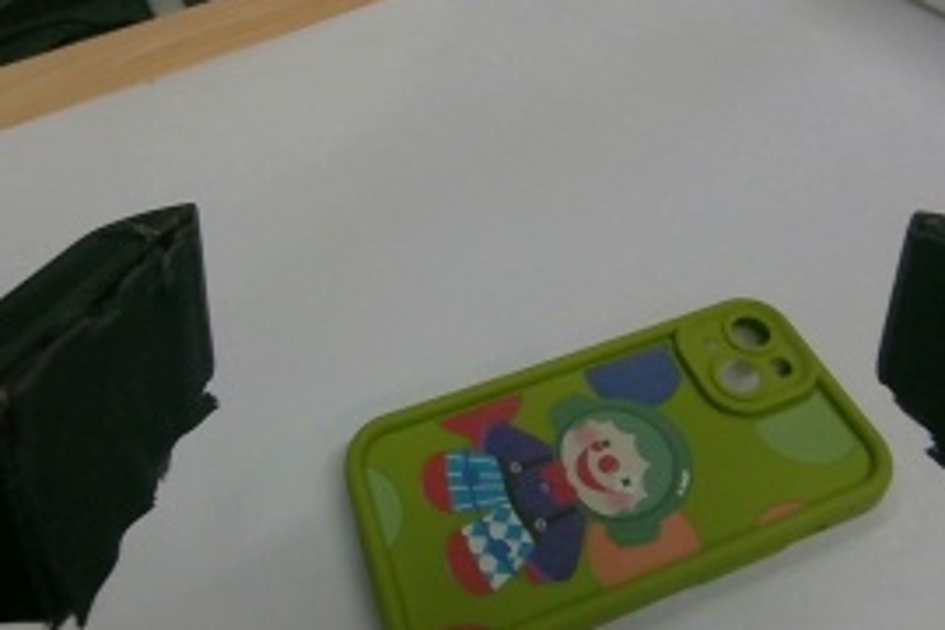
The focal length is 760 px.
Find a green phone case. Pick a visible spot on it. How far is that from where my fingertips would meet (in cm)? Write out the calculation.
Where the fingertips would meet: pixel (540, 268), depth ≈ 11.4 cm
Green phone case: pixel (575, 488), depth ≈ 21.5 cm
Ahead = object depth - fingertip depth = 21.5 - 11.4 = 10.1 cm
Right of the fingertips ≈ 1.9 cm
Down from the fingertips ≈ 6.9 cm
Straight-line distance = √(ahead² + right² + down²) = √(10.1² + 1.9² + 6.9²) = 12.4 cm
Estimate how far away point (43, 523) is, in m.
0.064
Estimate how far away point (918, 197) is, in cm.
30.7
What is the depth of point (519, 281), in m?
0.283
